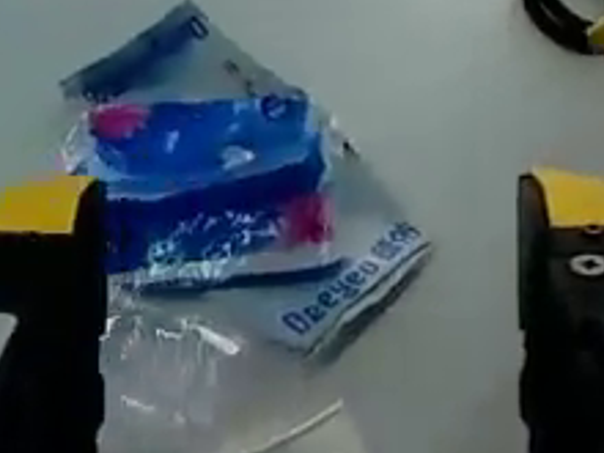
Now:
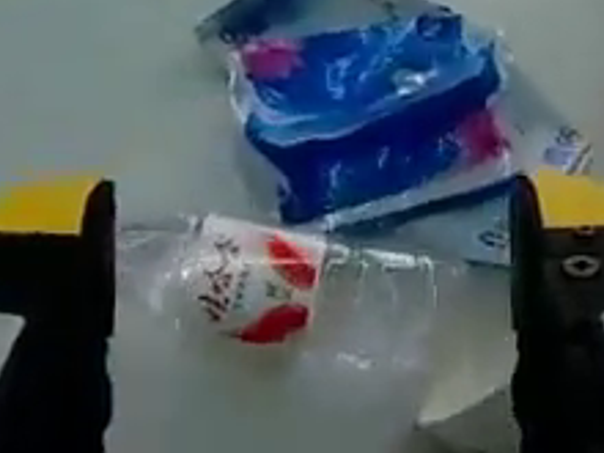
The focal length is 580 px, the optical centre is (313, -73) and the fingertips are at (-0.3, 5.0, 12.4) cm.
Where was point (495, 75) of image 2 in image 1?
[321, 163]
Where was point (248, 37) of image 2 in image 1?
[107, 97]
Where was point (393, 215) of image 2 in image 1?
[205, 281]
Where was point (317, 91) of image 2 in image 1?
[152, 155]
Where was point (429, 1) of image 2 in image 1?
[285, 82]
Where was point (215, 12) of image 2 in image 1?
[79, 71]
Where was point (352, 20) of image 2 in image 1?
[207, 93]
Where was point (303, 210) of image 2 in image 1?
[119, 261]
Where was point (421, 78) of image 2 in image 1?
[249, 156]
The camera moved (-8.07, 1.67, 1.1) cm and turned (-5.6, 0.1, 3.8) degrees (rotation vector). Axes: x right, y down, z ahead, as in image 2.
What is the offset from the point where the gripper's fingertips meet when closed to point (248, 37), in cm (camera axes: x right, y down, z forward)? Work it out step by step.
In image 1: (107, 97)
Lens distortion: too large to triangulate
Depth by eye ≈ 32.2 cm
Right of the camera = (x - centre x) · depth / focal length = (248 - 313) · 32.2 / 580 = -3.6 cm
Down from the camera = (y - centre y) · depth / focal length = (37 - (-73)) · 32.2 / 580 = 6.1 cm
From the fingertips = (right, down, depth) - fingertips = (-3.6, 6.1, 32.2) - (-0.3, 5.0, 12.4) = (-3.3, 1.1, 19.8) cm
Between the fingers? no
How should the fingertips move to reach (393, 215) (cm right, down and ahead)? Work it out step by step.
In image 1: (205, 281)
Lens distortion: too large to triangulate
Depth by eye ≈ 24.6 cm
Right of the camera ≈ 3.8 cm
Down from the camera ≈ 13.5 cm
From the fingertips = (right, down, depth) - fingertips = (3.8, 13.5, 24.6) - (-0.3, 5.0, 12.4) = (4.1, 8.5, 12.2) cm
Between the fingers? no
